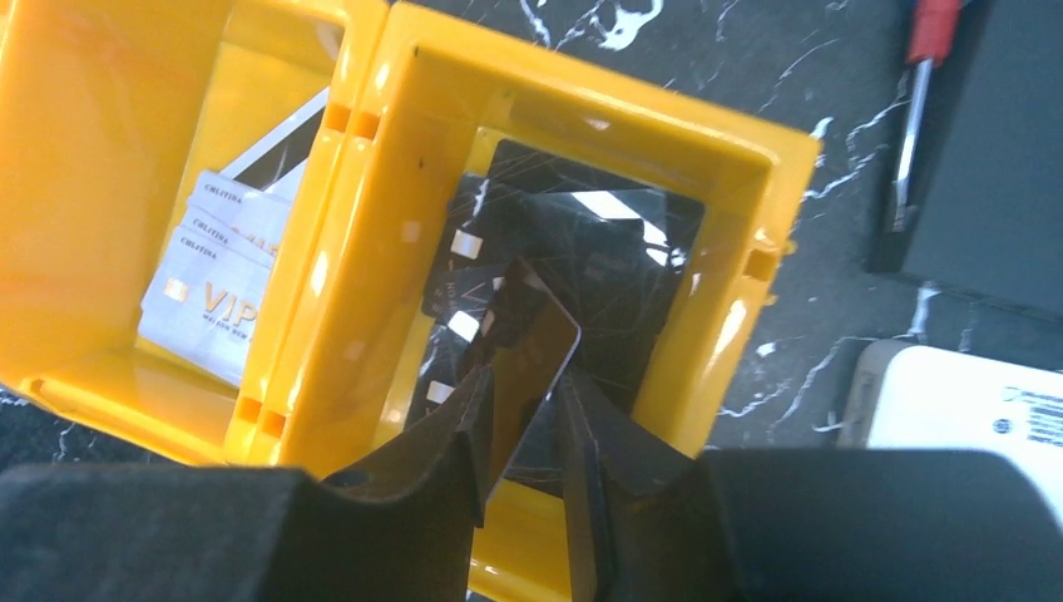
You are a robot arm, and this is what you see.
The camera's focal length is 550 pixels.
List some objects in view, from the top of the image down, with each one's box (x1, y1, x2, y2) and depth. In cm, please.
- yellow plastic bin: [0, 0, 819, 599], 19.8 cm
- red screwdriver: [885, 0, 960, 233], 18.7 cm
- black box: [870, 0, 1063, 319], 17.9 cm
- white VIP card: [221, 88, 328, 202], 23.1 cm
- white VIP card: [188, 171, 291, 257], 23.2 cm
- white VIP card: [179, 206, 275, 268], 23.5 cm
- white VIP card: [138, 226, 270, 386], 23.7 cm
- white plastic device: [839, 340, 1063, 525], 18.6 cm

